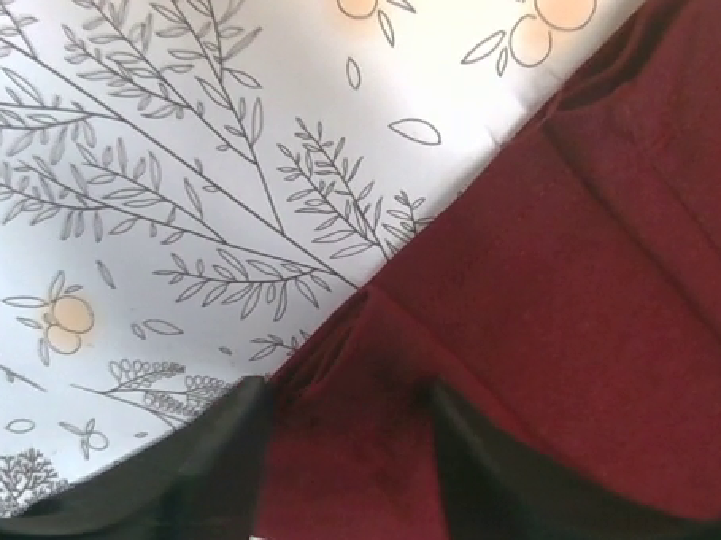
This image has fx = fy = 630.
Need the left-right offset of the maroon cloth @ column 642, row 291 wrt the fingertips.
a) right by 71 mm
b) left by 71 mm
a
Find the distance between the maroon cloth and the camera.
a) 519 mm
b) 80 mm
c) 149 mm
d) 278 mm
c
